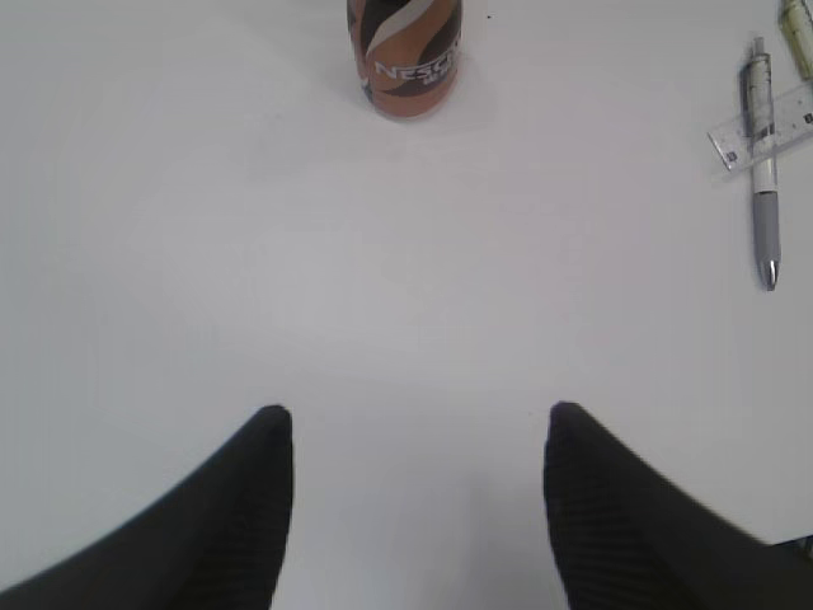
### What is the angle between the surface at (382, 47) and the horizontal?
81°

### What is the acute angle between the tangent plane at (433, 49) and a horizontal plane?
83°

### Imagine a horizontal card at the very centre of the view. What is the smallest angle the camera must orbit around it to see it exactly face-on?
6°

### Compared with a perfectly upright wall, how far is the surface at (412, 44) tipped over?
10°

